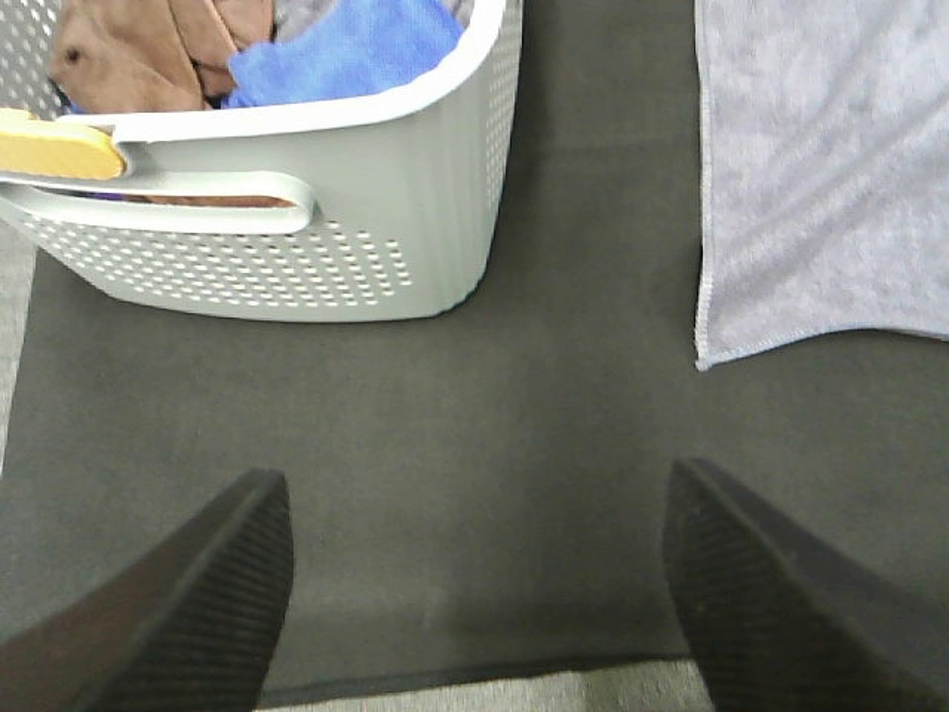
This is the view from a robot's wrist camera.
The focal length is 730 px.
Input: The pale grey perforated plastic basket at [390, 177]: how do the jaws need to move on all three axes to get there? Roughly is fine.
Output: Left by 0.03 m; up by 0.03 m; forward by 0.16 m
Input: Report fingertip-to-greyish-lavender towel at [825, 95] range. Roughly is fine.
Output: 0.41 m
